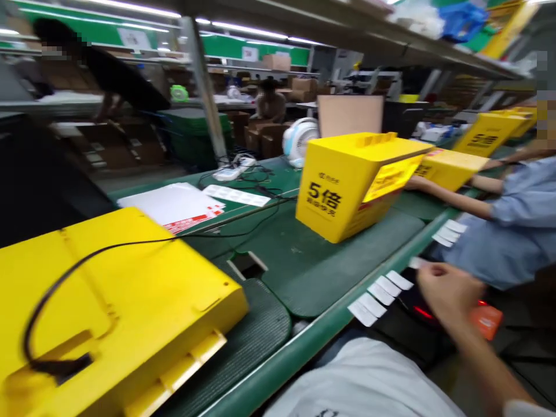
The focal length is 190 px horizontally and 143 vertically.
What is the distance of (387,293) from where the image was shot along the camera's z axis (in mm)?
400

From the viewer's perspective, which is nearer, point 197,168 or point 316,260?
point 316,260

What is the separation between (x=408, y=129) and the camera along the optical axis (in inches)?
45.94

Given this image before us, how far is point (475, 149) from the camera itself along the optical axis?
43.61 inches

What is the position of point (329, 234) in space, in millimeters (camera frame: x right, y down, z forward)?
(145, 97, 517)

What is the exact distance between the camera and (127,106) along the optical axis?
200.0cm

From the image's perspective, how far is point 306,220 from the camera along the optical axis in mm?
570

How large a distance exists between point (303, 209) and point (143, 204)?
57.1 centimetres

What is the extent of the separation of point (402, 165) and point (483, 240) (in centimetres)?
68.9

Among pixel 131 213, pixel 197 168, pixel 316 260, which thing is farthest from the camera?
pixel 197 168

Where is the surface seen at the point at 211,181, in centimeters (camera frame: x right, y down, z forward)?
(-29.1, -16.0, 82.1)

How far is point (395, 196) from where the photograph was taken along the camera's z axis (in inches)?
20.63

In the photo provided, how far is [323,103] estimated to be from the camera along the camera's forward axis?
77.5 cm

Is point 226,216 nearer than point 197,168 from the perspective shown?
Yes

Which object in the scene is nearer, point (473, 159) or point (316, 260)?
point (316, 260)

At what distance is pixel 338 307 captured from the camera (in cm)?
37.2

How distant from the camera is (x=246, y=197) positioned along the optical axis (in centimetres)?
68.3

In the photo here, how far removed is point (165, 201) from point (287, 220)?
45.5cm

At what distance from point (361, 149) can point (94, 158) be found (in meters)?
3.17

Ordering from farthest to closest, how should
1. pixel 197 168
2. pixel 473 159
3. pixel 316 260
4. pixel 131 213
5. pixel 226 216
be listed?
1. pixel 197 168
2. pixel 473 159
3. pixel 226 216
4. pixel 316 260
5. pixel 131 213

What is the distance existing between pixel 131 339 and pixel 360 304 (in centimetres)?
37.1

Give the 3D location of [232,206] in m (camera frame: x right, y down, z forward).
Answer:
(-0.159, -0.007, 0.651)

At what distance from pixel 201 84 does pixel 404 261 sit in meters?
0.99
